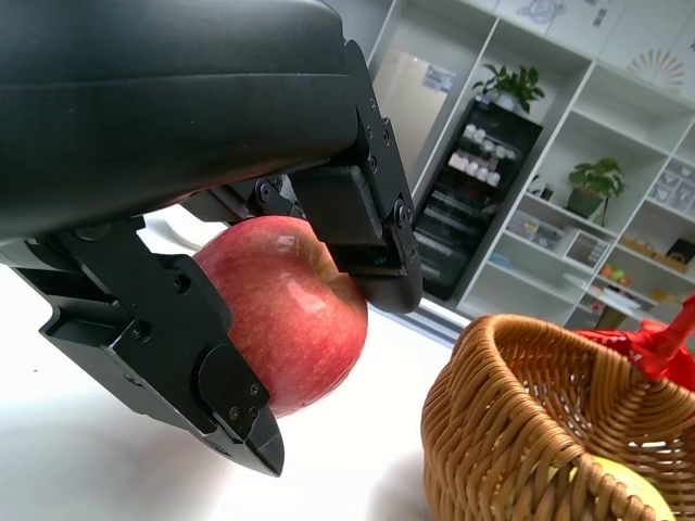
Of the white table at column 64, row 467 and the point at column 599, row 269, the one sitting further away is the point at column 599, row 269.
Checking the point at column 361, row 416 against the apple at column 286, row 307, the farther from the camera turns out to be the point at column 361, row 416.
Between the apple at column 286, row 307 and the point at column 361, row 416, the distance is 0.15 m.
